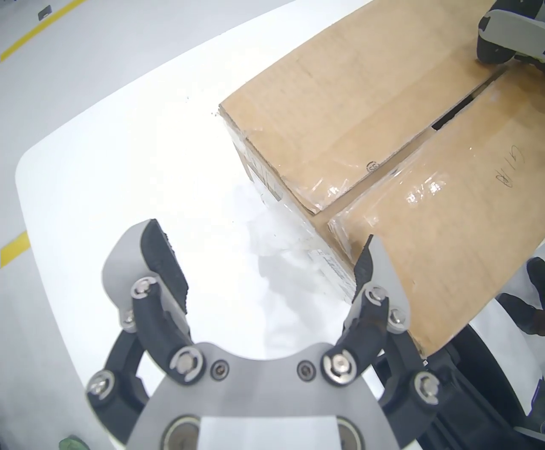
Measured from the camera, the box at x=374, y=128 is 14.8 centimeters away.
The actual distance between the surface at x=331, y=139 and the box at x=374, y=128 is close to 3.3 centimeters.
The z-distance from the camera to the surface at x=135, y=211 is 32.2 centimeters.
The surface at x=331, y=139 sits 14.9 centimeters from the camera.
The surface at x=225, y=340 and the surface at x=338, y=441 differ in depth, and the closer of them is the surface at x=338, y=441.
